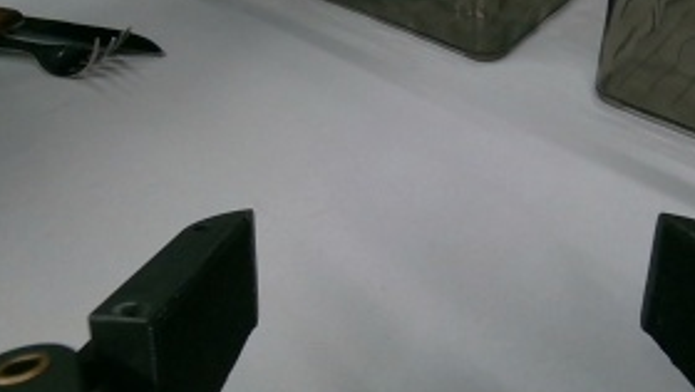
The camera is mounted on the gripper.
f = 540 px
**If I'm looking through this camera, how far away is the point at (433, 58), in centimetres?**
Looks like 23.0 cm.

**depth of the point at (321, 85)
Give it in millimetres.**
Somewhere near 231 mm.

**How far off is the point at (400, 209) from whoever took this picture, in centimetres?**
Close to 17.7 cm.

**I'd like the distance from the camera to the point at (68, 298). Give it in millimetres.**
The camera is 179 mm from the point at (68, 298).

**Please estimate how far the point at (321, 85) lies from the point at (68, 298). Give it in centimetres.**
About 12.3 cm, straight-line.

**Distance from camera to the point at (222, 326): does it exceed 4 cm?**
Yes

